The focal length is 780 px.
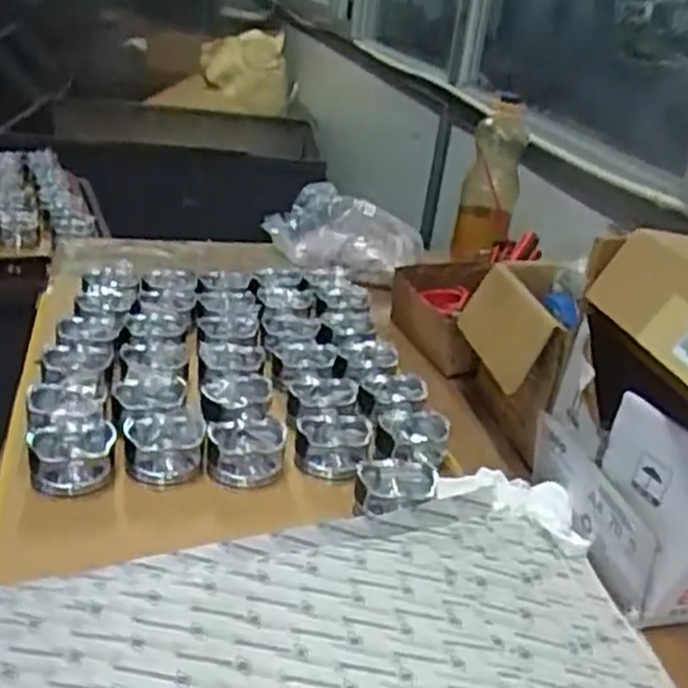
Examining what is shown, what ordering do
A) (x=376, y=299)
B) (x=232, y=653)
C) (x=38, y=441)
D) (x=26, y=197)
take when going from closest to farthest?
(x=232, y=653)
(x=38, y=441)
(x=376, y=299)
(x=26, y=197)

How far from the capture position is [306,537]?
75.4cm

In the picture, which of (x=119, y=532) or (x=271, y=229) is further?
(x=271, y=229)

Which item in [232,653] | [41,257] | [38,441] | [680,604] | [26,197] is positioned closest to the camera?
[232,653]

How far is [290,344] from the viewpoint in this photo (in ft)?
3.522

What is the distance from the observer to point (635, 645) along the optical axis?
69.0 centimetres

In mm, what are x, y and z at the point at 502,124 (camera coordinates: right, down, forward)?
(284, -392, 1397)

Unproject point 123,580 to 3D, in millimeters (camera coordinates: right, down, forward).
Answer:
(-189, 203, 671)

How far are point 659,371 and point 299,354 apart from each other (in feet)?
1.649

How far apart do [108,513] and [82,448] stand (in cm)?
8.2

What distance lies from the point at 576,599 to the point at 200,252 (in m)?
1.063

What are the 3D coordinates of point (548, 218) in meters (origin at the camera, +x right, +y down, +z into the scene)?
(0.341, -0.209, 1.304)

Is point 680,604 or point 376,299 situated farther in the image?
point 376,299

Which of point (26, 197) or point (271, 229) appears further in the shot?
point (26, 197)

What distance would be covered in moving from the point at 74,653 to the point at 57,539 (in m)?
0.155

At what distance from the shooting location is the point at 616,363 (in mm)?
731

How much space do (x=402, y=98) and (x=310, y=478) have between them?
72.50 inches

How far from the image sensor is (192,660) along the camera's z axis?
0.604 m

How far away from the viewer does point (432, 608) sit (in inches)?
27.08

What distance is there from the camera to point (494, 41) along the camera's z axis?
2.184 meters

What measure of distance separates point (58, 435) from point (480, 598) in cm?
45.1

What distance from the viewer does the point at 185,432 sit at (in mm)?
832

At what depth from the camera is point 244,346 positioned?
1.043 meters
